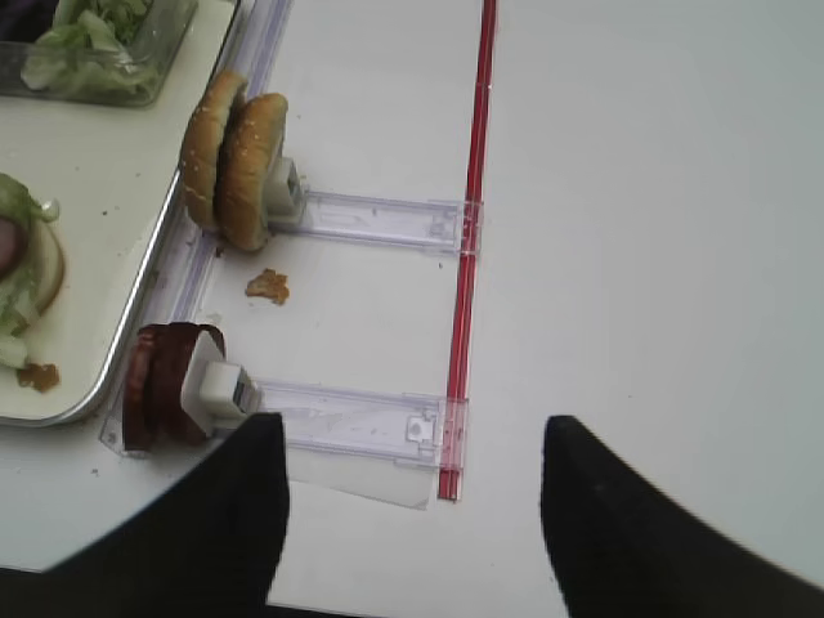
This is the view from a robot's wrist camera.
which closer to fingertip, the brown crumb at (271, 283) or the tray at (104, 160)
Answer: the brown crumb
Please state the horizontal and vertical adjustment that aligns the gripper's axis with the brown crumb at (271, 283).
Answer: left by 8.6 cm, down by 6.3 cm
